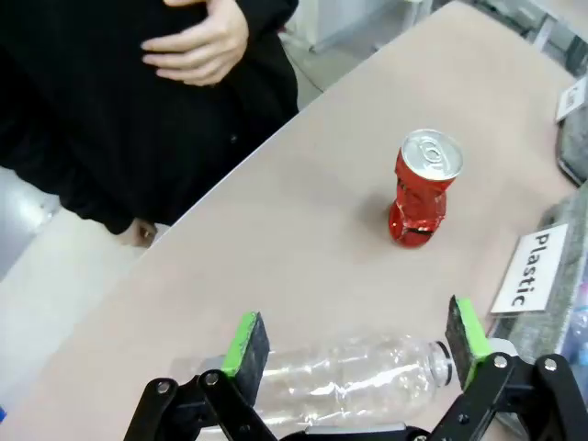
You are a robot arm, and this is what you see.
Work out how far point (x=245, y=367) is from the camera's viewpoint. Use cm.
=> 10.8cm.
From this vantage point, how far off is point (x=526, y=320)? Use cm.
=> 24.6cm.
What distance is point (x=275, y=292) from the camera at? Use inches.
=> 12.4in.
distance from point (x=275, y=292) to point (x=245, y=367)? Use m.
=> 0.208m.
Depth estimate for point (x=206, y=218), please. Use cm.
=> 34.8cm.
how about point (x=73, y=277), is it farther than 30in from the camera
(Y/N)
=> Y.
